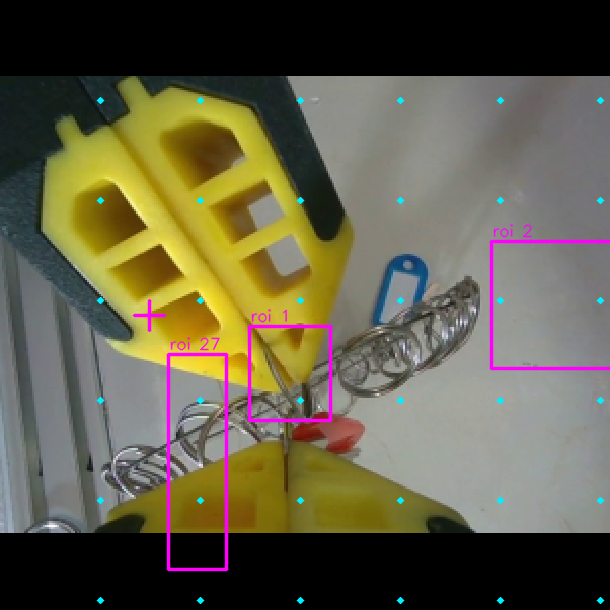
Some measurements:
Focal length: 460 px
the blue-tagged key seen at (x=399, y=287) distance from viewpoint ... 0.257 m.
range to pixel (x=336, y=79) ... 0.288 m.
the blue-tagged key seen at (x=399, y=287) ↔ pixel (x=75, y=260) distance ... 0.202 m.
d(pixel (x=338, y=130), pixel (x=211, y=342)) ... 0.227 m.
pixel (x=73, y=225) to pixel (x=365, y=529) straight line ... 0.067 m.
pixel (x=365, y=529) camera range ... 0.073 m.
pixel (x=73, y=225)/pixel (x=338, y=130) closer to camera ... Pixel (x=73, y=225).
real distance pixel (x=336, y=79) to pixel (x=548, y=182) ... 0.139 m.
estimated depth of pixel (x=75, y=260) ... 0.076 m.
